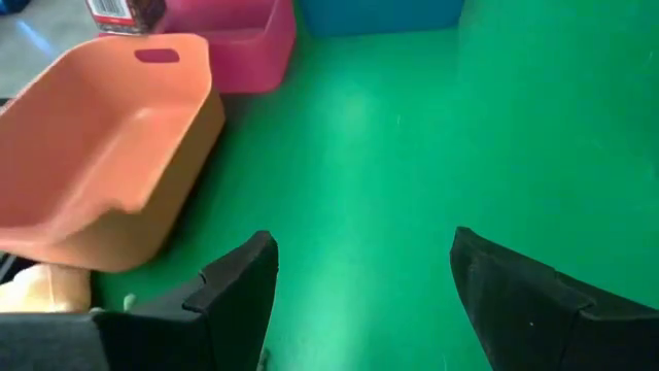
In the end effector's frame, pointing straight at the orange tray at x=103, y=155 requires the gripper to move down.
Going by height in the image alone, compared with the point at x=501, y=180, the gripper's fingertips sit lower.
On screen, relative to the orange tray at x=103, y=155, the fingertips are lower.
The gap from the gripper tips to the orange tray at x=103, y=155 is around 32.9 centimeters.
